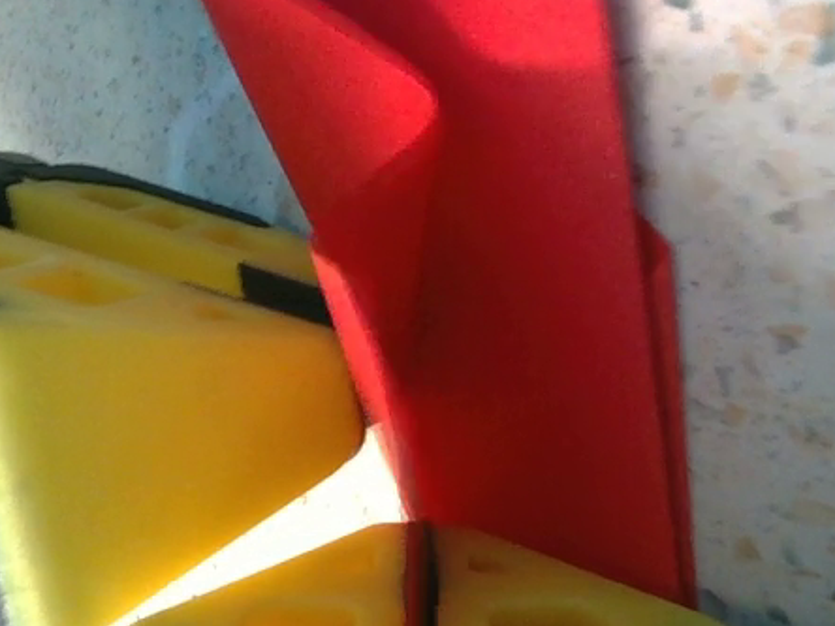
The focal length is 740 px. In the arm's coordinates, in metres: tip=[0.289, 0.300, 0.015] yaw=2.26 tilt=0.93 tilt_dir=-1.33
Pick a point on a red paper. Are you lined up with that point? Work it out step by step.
Red paper: pixel (410, 17)
Spot straight below the gripper: (421, 561)
Gap right in the image ~ -0.004 m
Gap up in the image ~ 0.068 m
Image right, in the arm's axes = (cos(yaw), sin(yaw)) = (cos(2.26), sin(2.26)) = (-0.636, 0.772)
Image up, in the arm's axes = (-sin(yaw), cos(yaw)) = (-0.772, -0.636)
Move = gap right * image right + gap up * image up = -0.004 * (-0.636, 0.772) + 0.068 * (-0.772, -0.636) = (-0.050, -0.046) m
Goal = tip + move = (0.289, 0.300) + (-0.050, -0.046) = (0.239, 0.254) m
Length of the move = sqrt((-0.050)**2 + (-0.046)**2) = 0.068 m
Lined up (within 0.02 m)? 0.068 >= 0.02, so no
